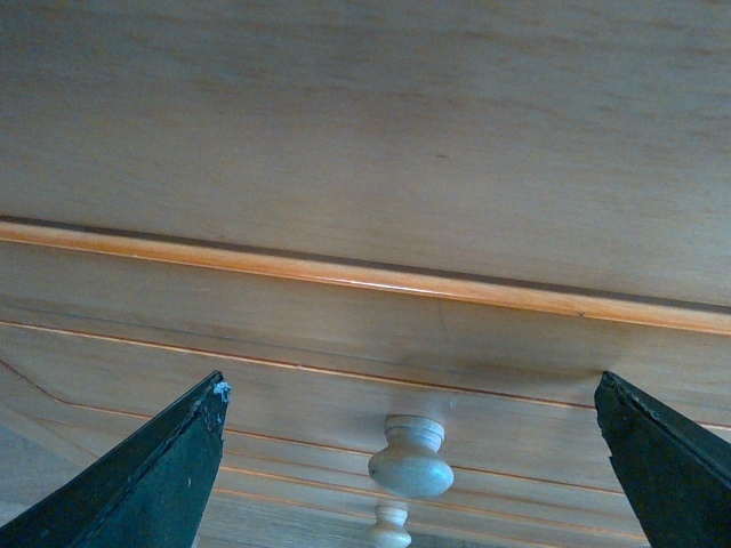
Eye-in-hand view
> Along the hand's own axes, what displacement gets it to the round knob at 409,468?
0.4 centimeters right, 3.7 centimeters down, 0.5 centimeters forward
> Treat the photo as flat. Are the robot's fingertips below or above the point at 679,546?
above
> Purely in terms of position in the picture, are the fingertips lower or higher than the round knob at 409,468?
higher
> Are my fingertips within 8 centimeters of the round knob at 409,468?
yes
